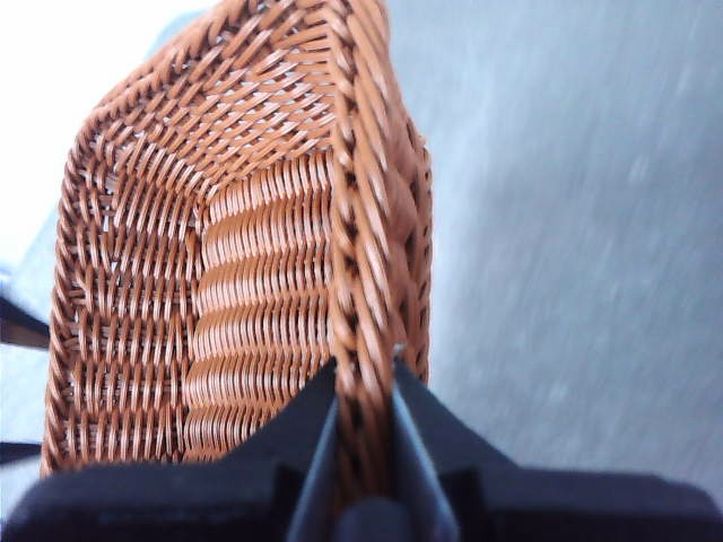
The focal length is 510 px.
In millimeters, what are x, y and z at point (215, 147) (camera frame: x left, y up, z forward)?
(77, 60, 253)

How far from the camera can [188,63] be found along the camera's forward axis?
204 mm

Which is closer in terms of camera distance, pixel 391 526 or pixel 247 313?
pixel 391 526

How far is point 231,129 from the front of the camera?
239mm

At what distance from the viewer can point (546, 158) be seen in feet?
1.43

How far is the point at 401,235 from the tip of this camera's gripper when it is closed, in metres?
0.04

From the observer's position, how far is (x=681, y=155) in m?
0.38

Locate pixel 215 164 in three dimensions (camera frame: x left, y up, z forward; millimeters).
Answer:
(80, 55, 264)

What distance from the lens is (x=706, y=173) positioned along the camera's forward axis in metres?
0.37

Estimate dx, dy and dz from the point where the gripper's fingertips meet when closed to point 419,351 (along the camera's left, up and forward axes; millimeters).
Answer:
(-15, 0, 25)

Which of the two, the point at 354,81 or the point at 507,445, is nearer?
the point at 354,81

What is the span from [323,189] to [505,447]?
0.24 meters

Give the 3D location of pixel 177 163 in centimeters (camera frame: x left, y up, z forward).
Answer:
(10.1, 5.6, 26.8)

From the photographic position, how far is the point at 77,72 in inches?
34.20

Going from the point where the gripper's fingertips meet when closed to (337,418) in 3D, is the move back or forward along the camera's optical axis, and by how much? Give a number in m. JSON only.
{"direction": "back", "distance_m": 0.027}

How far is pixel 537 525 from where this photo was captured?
0.05 metres

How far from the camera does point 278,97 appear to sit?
216 millimetres

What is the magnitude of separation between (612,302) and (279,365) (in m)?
0.26

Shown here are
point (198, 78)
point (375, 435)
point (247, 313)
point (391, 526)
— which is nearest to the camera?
point (391, 526)

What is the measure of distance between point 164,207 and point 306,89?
0.12m

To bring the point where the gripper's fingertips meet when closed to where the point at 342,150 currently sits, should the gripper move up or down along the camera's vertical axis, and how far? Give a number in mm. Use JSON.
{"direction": "up", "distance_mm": 55}

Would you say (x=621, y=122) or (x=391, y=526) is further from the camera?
(x=621, y=122)

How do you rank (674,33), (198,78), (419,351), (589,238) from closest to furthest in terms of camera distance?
(419,351) < (198,78) < (589,238) < (674,33)

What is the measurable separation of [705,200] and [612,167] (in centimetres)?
7.0

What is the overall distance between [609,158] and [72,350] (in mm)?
392

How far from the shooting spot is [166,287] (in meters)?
0.27

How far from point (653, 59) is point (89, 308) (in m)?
0.46
